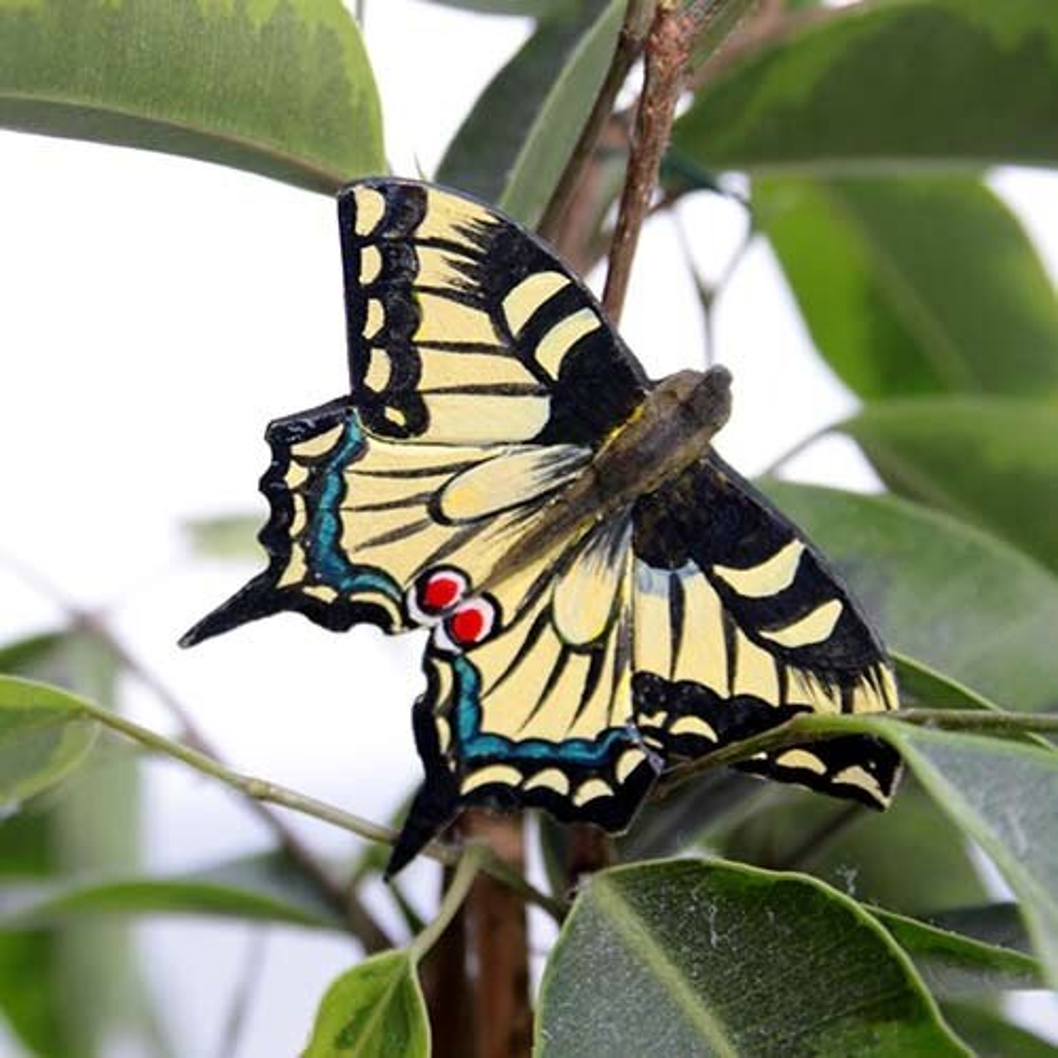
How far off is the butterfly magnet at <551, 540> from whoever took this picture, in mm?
Roughly 262 mm.
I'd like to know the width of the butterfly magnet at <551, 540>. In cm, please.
Roughly 7.5 cm.
